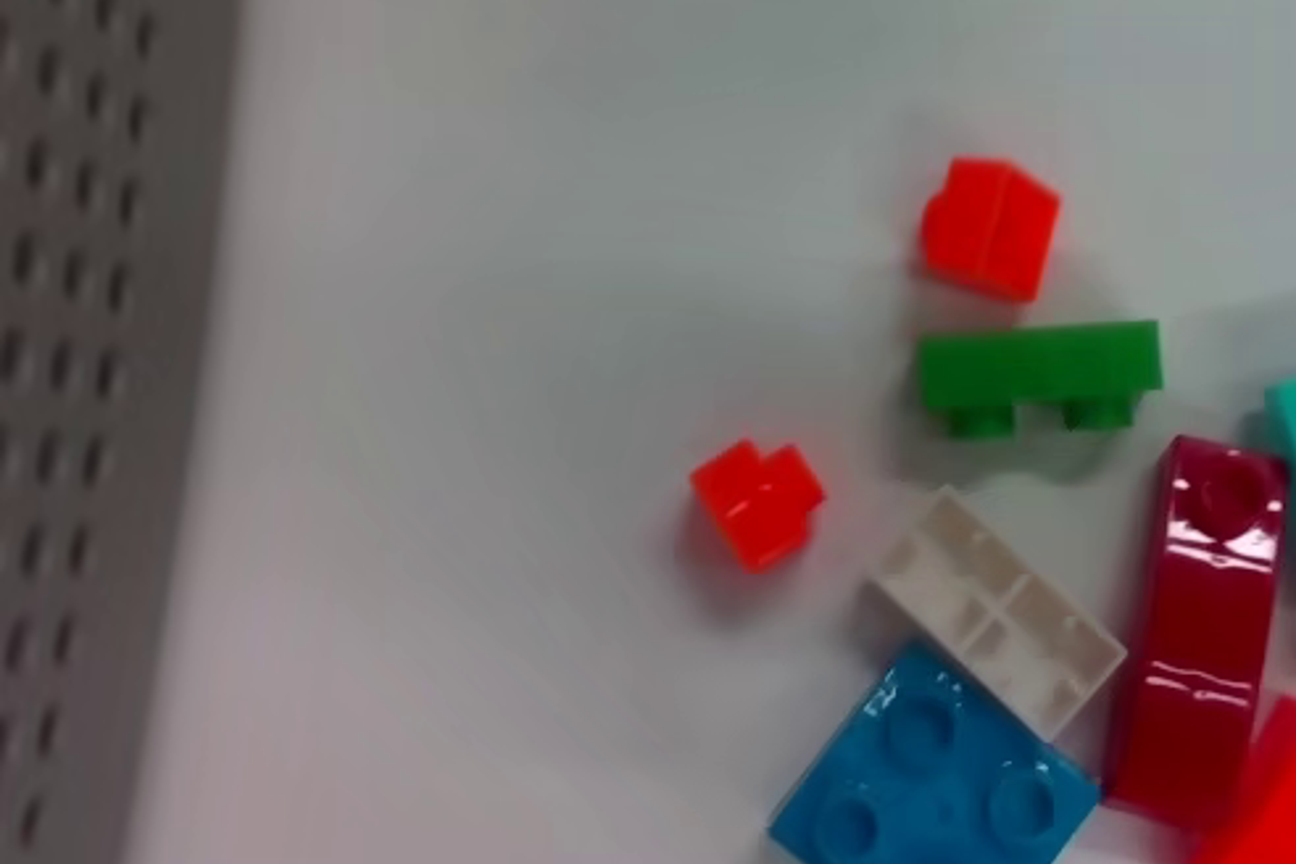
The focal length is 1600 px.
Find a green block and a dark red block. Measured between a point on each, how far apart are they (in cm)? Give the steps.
Green block: at (1091, 370), depth ≈ 20.7 cm
Dark red block: at (1186, 702), depth ≈ 20.5 cm
Difference in the image plane ≈ 4.4 cm
Depth difference = 20.7 − 20.5 = 0.2 cm
Distance = √(difference in the image plane² + depth difference²) = √(4.4² + 0.2²) = 4.4 cm
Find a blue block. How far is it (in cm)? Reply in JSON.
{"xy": [933, 807], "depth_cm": 20.3}
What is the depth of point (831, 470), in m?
0.221
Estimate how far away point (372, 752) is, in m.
0.217
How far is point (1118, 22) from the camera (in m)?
0.229
